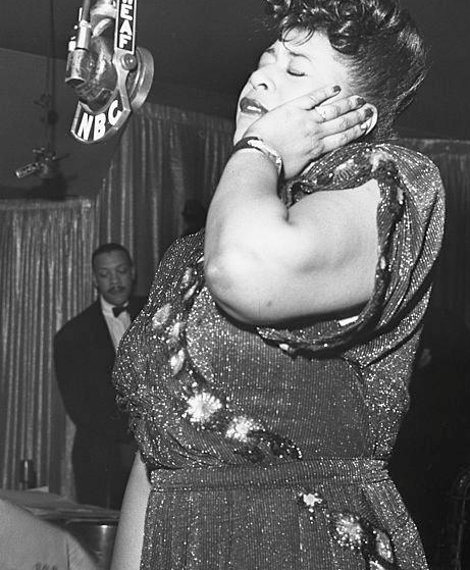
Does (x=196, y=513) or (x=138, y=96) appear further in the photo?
(x=138, y=96)

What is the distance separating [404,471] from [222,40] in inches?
114

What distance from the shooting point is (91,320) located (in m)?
6.97

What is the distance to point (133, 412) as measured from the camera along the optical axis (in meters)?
1.24

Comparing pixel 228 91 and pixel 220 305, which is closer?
pixel 220 305

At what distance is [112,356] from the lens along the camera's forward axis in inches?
263

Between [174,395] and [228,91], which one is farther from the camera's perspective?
[228,91]

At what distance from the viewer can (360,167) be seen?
1186 mm

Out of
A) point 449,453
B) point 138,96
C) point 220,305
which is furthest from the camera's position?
point 449,453

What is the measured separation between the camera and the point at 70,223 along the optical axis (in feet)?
26.3

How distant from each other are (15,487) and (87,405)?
0.96 meters

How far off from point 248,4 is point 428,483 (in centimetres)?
293

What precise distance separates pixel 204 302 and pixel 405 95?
0.38 m

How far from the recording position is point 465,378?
8.37 meters

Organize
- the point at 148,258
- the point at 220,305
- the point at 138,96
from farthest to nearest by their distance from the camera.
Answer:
1. the point at 148,258
2. the point at 138,96
3. the point at 220,305

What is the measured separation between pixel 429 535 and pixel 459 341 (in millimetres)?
3488

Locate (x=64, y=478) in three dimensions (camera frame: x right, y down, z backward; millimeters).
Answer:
(-1200, 1365, -7772)

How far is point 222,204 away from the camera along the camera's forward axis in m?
1.11

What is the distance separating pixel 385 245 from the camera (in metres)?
1.13

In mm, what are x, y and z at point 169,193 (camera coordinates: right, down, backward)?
(-472, -660, -8100)

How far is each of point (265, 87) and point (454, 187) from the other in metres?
8.22

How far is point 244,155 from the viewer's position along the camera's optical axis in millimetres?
1188

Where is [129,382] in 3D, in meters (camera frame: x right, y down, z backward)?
(-0.12, 0.11, -1.23)
